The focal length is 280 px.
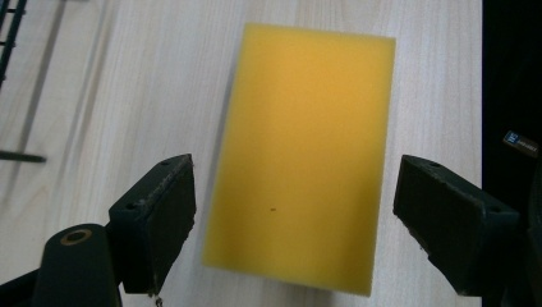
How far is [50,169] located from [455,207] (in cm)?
19.5

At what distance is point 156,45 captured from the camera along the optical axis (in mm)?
167

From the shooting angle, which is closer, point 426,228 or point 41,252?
point 426,228

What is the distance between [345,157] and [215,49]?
0.338 feet

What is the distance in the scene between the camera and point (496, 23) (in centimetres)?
19.7

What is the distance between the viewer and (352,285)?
108 millimetres

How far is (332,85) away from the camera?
12.2cm

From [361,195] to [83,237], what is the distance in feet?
0.310

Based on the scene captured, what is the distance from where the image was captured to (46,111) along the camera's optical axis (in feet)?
0.537

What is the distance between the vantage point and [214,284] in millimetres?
143

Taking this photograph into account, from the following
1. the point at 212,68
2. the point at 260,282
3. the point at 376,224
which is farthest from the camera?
the point at 212,68

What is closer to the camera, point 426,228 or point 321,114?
point 426,228

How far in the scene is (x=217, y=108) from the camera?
0.159m

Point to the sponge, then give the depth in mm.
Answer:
(304,159), 117 mm

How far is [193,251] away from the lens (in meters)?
0.147

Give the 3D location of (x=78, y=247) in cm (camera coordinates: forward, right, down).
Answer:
(5.9, -4.1, 2.0)

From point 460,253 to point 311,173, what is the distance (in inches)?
2.28

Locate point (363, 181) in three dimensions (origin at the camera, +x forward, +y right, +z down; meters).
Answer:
(0.114, 0.038, 0.011)
